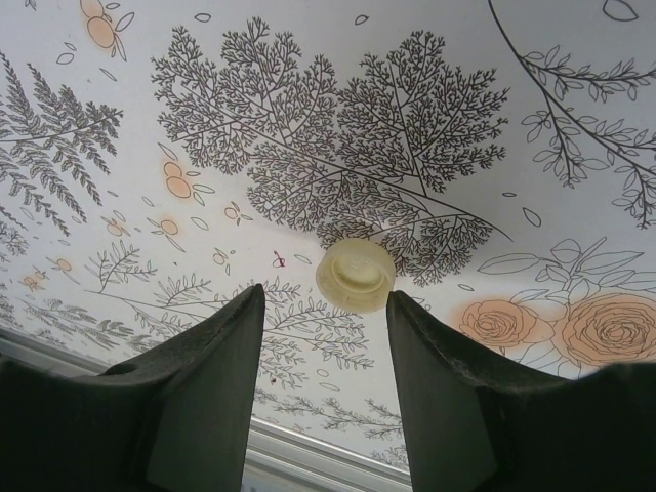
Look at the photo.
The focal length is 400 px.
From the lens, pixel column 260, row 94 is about 5 in away.
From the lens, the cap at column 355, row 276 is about 6 in away.
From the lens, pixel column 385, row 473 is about 10 in away.
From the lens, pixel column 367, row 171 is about 5 in away.
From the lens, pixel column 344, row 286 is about 6 in away.
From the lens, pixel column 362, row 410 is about 9 in away.
